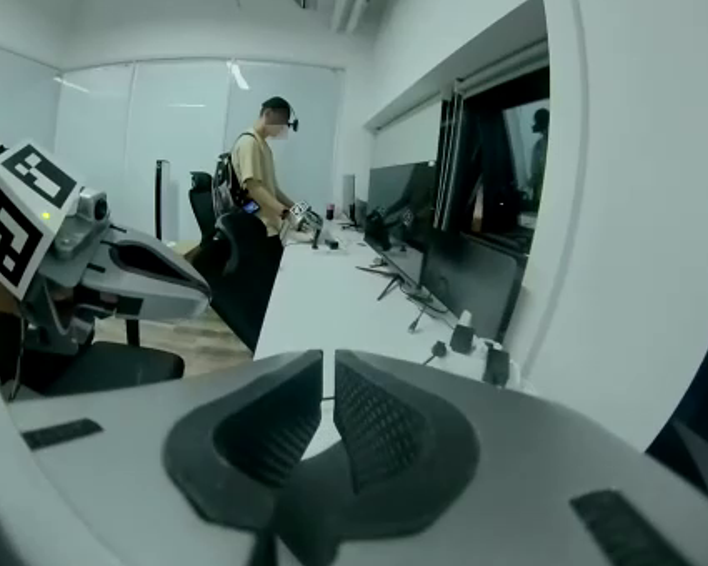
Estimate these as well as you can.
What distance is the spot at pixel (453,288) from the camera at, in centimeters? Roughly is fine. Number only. 81
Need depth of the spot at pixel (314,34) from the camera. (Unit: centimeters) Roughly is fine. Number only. 179
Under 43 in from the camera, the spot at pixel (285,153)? No
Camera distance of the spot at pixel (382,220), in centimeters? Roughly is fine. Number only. 102
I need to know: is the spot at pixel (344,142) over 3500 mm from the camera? No
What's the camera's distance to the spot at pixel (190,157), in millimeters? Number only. 2060
